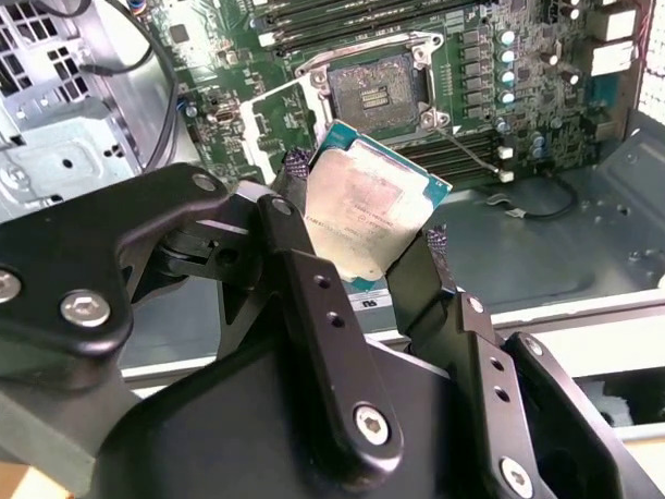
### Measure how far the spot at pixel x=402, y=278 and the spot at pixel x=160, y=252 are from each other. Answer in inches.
Roughly 3.2 inches.

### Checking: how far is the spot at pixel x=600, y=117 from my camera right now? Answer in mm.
Estimated at 309 millimetres.

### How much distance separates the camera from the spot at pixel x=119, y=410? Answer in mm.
It's about 62 millimetres away.

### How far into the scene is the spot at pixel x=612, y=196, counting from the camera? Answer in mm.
277 millimetres or so.

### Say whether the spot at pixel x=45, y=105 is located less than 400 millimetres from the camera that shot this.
Yes

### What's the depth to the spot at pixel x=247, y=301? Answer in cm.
9.9 centimetres.

